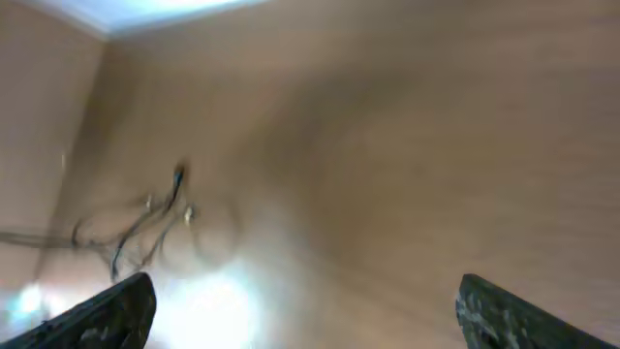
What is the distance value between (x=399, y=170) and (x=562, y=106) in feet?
0.509

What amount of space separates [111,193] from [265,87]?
1.675 feet

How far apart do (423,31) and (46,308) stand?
111.3cm

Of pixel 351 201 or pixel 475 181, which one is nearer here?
pixel 475 181

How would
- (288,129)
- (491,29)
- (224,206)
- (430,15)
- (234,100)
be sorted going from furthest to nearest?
(234,100)
(224,206)
(288,129)
(430,15)
(491,29)

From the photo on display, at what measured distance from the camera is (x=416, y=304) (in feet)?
1.026

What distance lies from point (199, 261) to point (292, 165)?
23.4cm

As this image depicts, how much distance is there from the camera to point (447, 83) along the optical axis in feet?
1.119

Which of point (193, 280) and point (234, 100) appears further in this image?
point (234, 100)

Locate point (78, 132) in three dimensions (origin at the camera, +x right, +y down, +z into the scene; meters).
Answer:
(-0.707, -0.127, 0.965)

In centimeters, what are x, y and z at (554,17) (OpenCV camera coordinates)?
(23.4, -14.7, 29.4)

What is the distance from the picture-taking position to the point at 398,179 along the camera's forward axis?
1.150ft

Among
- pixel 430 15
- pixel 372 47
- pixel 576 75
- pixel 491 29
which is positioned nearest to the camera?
pixel 576 75

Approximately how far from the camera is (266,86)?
509 mm

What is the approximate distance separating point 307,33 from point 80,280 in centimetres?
78.2

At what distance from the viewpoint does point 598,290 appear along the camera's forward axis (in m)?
0.240

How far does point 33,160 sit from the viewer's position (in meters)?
0.885

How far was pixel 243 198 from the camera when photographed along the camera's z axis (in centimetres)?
48.8

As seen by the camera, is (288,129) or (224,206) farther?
(224,206)

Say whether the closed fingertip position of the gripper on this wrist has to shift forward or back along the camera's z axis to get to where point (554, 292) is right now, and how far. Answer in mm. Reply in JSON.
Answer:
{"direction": "forward", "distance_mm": 159}

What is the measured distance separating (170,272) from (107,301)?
1.774 feet

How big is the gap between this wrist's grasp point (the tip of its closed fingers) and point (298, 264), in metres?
0.320

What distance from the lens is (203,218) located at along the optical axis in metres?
0.533

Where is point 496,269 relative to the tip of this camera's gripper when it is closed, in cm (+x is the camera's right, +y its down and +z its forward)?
(17.0, 5.1, 18.6)

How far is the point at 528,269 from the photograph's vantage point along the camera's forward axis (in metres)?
0.267

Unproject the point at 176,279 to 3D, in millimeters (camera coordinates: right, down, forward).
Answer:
(-226, 184, 543)

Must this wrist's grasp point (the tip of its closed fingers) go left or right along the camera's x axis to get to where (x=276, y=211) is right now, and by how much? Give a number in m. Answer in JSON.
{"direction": "left", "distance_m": 0.043}
